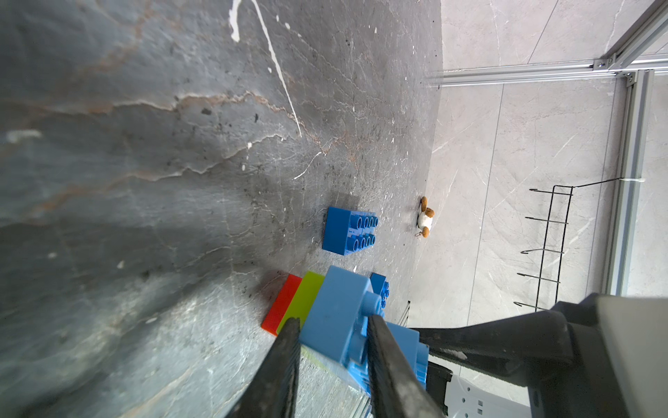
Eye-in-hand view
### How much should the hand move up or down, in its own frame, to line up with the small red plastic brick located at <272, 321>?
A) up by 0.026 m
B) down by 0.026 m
B) down by 0.026 m

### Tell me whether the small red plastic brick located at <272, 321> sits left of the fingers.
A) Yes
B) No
A) Yes

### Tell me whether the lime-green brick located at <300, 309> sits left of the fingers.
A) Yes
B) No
A) Yes

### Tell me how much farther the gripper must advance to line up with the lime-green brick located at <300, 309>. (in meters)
0.016 m

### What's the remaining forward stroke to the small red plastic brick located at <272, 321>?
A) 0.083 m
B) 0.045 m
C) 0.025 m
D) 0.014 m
C) 0.025 m

